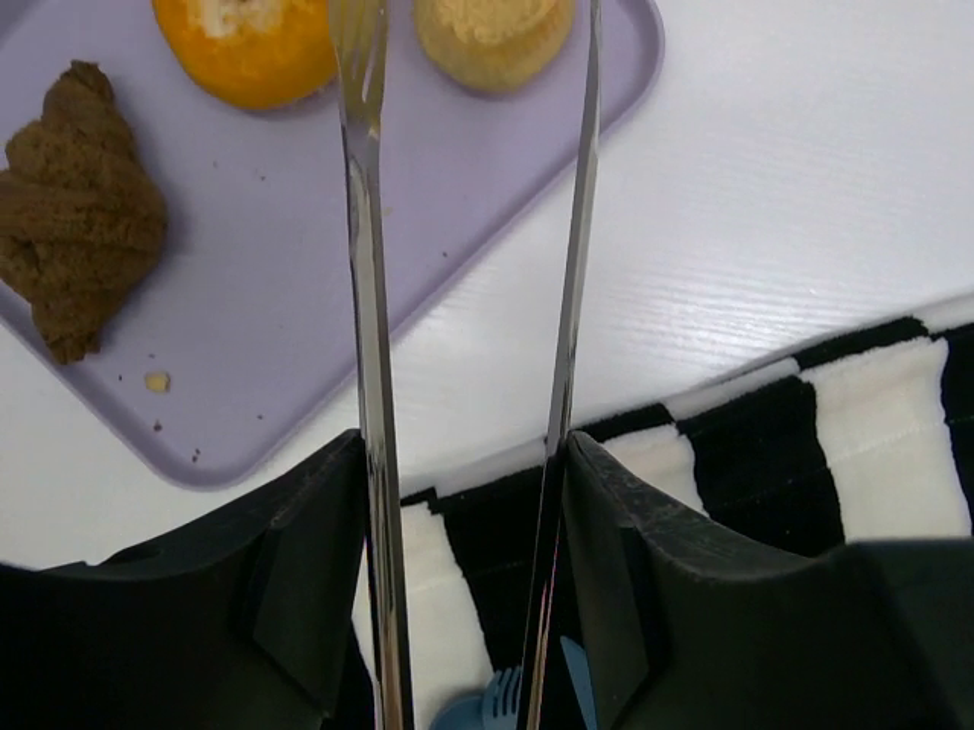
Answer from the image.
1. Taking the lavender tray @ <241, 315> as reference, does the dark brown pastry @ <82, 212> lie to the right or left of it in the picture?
Left.
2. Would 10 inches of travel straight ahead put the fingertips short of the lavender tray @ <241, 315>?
No.
